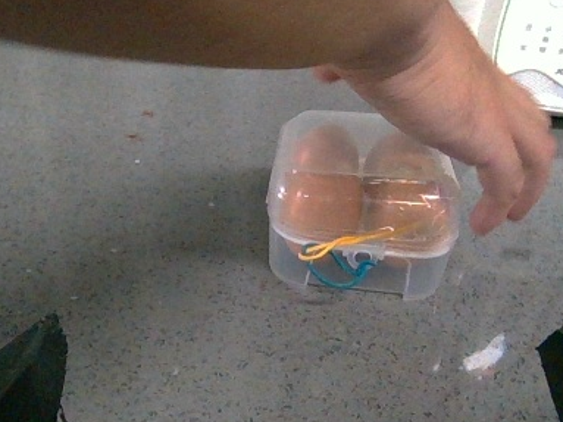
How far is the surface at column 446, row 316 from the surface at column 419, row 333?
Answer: 2 centimetres.
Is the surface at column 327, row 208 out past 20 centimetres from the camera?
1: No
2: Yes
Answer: 2
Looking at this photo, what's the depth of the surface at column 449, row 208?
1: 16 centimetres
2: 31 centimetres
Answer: 2
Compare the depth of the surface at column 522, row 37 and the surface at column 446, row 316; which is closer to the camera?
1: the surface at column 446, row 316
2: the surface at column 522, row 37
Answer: 1
